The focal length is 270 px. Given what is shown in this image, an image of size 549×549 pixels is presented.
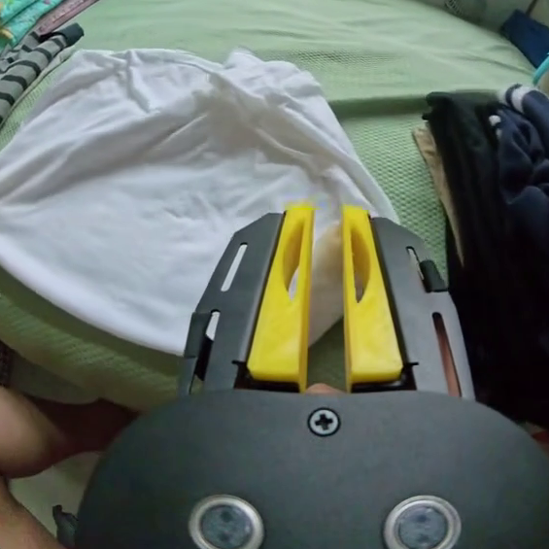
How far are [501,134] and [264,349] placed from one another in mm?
247

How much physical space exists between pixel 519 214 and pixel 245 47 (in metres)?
0.468

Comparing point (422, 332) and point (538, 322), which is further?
point (538, 322)

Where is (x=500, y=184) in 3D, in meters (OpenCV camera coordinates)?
(0.174, -0.063, 0.154)

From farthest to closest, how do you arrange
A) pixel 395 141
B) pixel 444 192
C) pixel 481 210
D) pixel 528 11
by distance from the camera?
pixel 528 11 > pixel 395 141 > pixel 444 192 > pixel 481 210

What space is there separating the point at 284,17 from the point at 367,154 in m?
0.452

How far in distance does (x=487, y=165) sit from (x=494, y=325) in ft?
0.463

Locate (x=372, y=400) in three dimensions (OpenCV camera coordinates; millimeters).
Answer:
(19, 27, 53)

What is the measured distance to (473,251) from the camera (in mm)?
194

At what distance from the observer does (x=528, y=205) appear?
0.431ft

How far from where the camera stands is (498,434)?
4.0 centimetres

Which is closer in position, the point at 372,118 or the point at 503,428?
the point at 503,428

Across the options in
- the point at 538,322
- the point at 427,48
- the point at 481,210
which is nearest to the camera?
the point at 538,322

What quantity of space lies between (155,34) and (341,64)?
369mm

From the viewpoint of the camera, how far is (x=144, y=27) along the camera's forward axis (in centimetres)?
38.4

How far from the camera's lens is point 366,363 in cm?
6.5

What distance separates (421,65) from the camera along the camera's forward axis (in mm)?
382

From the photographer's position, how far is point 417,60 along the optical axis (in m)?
0.389

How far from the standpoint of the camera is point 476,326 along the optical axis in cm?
19.5

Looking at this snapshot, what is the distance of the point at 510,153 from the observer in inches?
5.66

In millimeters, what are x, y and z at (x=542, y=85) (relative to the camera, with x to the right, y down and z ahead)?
(556, -374, 285)

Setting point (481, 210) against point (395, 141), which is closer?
point (481, 210)

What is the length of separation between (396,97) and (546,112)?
0.726 feet
